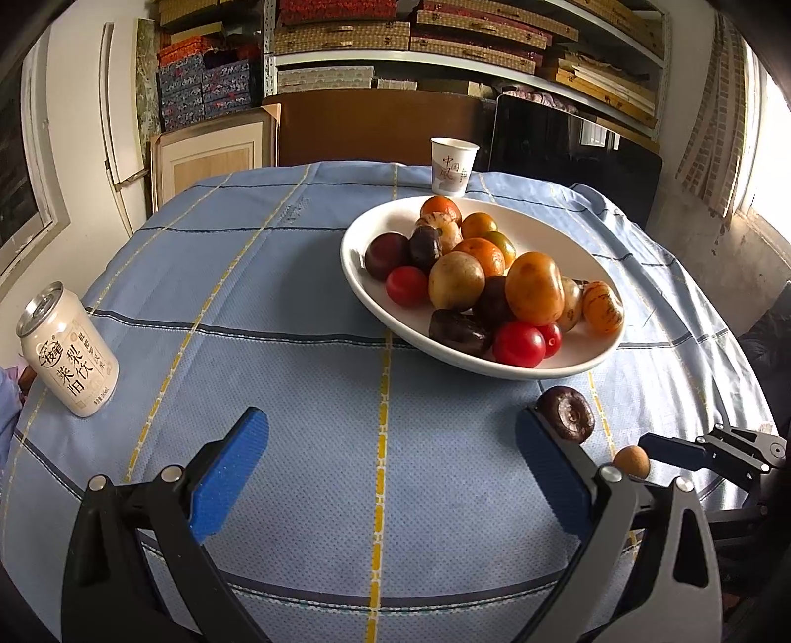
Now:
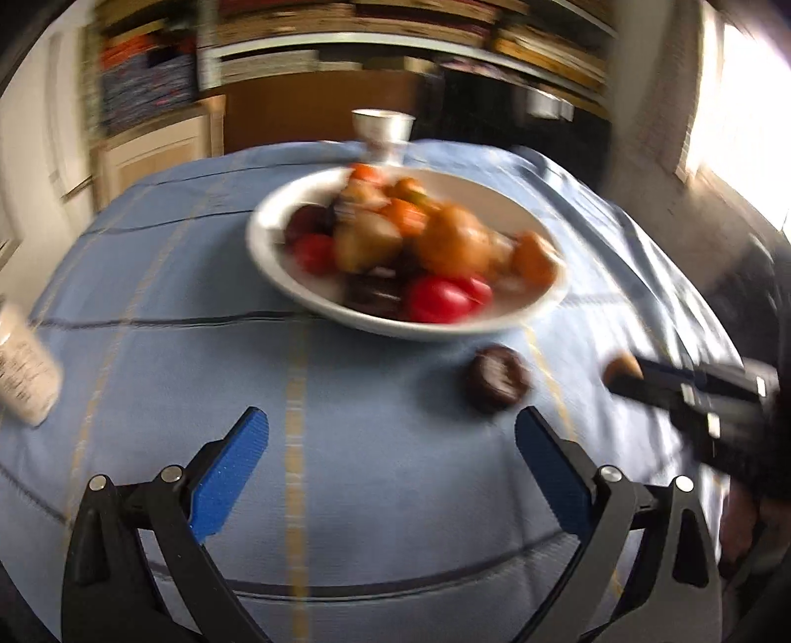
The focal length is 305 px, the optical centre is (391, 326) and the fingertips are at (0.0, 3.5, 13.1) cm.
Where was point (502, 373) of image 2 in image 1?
[566, 411]
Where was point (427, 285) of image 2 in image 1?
[515, 330]
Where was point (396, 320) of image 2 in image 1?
[483, 359]
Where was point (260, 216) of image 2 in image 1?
[346, 240]
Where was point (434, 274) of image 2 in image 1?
[521, 320]
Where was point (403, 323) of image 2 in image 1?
[490, 362]
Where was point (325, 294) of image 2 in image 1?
[413, 326]
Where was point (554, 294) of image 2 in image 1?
[615, 342]
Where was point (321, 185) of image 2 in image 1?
[398, 212]
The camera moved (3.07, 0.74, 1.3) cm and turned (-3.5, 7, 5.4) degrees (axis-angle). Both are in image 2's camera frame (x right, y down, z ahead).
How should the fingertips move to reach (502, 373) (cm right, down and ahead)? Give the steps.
Match in image 1: (566, 411)
Lens distortion: too large to triangulate
Estimated depth ≈ 15.5 cm
Right of the camera ≈ 6.0 cm
Down from the camera ≈ 2.5 cm
From the fingertips = (right, down, depth) − fingertips = (6.0, 2.5, 15.5) − (0.0, 3.5, 13.1) = (6.0, -1.0, 2.4) cm
Is that point where the fingertips would close? no
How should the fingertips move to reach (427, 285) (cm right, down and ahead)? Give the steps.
Match in image 1: (515, 330)
Lens distortion: too large to triangulate
Estimated depth ≈ 16.0 cm
Right of the camera = (x − centre x) × depth ÷ focal length = (427 − 391) × 16.0 ÷ 305 = 1.9 cm
Down from the camera = (y − centre y) × depth ÷ focal length = (285 − 326) × 16.0 ÷ 305 = -2.2 cm
From the fingertips = (right, down, depth) − fingertips = (1.9, -2.2, 16.0) − (0.0, 3.5, 13.1) = (1.9, -5.7, 2.9) cm
Is that point where the fingertips would close? no
